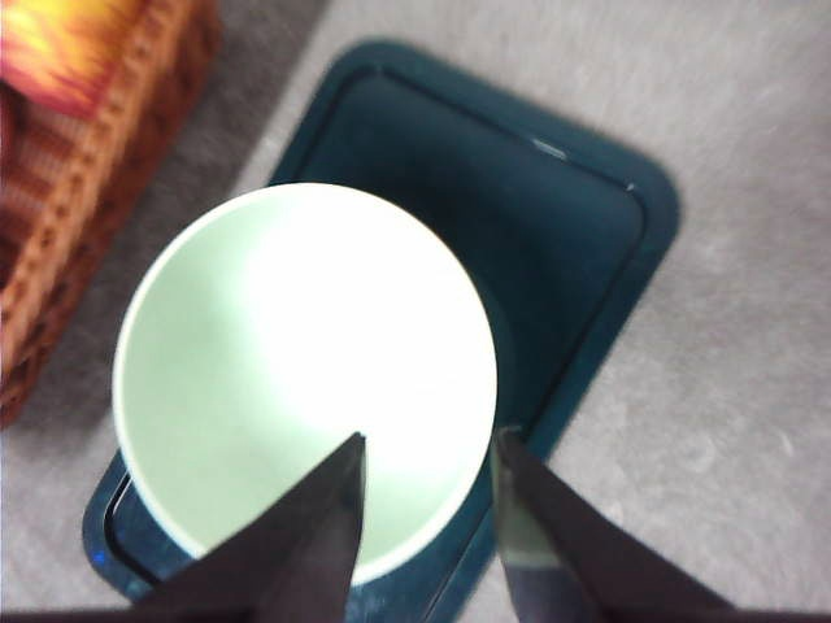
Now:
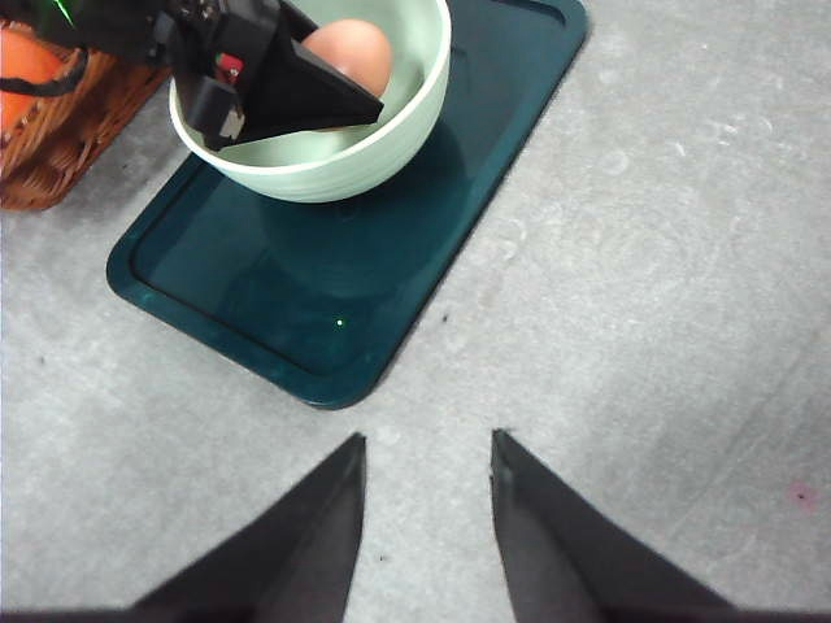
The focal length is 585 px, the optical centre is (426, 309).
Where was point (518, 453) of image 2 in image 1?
on the gripper
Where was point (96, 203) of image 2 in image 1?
[58, 428]
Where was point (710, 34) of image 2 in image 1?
out of view
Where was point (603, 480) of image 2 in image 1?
out of view
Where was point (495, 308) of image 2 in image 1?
out of view
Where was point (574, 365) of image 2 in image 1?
out of view
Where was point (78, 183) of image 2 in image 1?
[32, 396]
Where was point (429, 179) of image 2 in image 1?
hidden
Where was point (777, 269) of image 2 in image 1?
out of view
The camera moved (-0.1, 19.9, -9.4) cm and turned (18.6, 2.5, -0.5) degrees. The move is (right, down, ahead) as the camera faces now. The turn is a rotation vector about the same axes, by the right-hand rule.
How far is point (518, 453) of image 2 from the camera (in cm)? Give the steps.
Match in image 1: it moves with the camera, so can't triangulate
Depth: about 11.3 cm
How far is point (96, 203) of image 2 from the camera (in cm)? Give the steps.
Match in image 1: (58, 428)
Lens distortion: small
Corrected for the turn = (58, 428) rotated by (-18.6, -2.5, 0.5) degrees = (-34, 652)
Parallax in y = 652 - 203 = 449 px
Pixels from centre = 652 - 309 = 343 px
Depth = (focal length * move down - pixels from centre * move ahead) / parallax = (585 * 19.9 - 343 * (-9.4)) / 449 = (11641.5 - (-3224.2)) / 449 = 14865.7 / 449 = 33.1 cm
